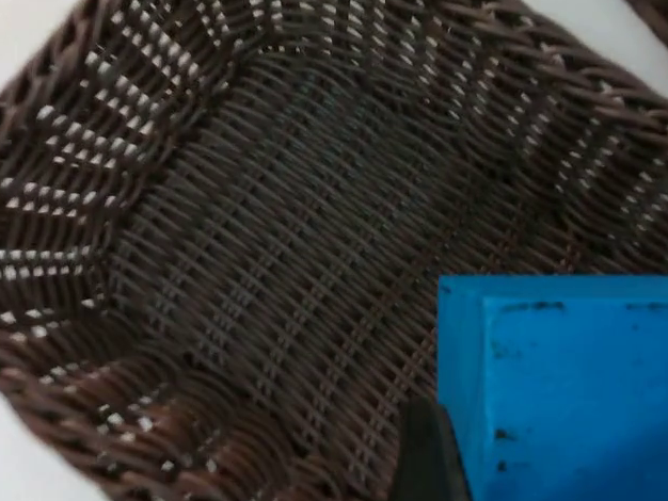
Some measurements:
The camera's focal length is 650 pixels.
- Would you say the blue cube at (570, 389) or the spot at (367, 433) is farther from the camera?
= spot at (367, 433)
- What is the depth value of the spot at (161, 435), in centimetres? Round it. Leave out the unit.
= 20
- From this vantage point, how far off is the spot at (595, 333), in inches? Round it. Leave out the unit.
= 3
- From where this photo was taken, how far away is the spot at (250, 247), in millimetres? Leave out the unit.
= 247
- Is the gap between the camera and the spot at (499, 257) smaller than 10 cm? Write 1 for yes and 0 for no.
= 0
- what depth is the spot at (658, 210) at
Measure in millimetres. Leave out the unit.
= 215
